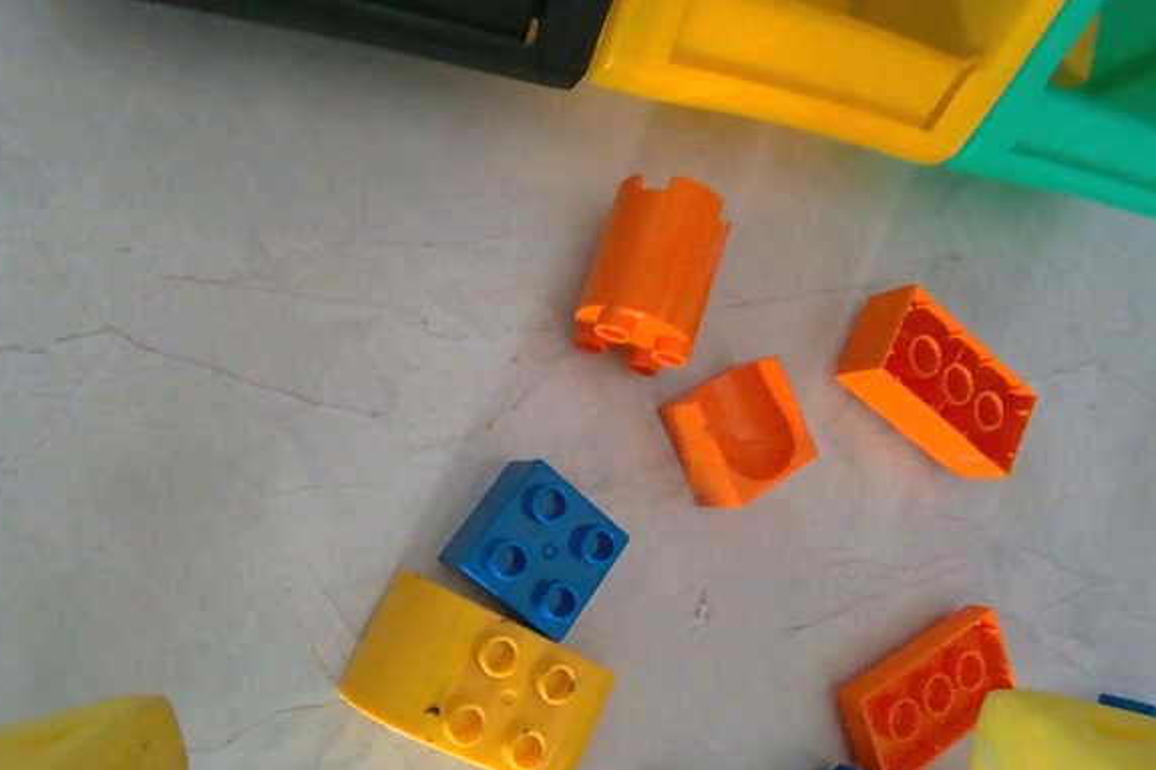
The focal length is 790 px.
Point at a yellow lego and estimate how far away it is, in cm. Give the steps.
Position in the image: (445, 670)
Edge pixels: (367, 633), (587, 740)
Span in pixels = √((587 − 367)² + (740 − 633)²) = 245 px
True span ≈ 5.9 cm
Depth = focal length × true span / span in pixels = 790 × 5.9 / 245 = 19.0 cm
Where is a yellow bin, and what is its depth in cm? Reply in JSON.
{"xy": [883, 51], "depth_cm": 20.4}
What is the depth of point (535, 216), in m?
0.210
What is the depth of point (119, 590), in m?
0.164
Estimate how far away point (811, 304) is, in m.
0.249
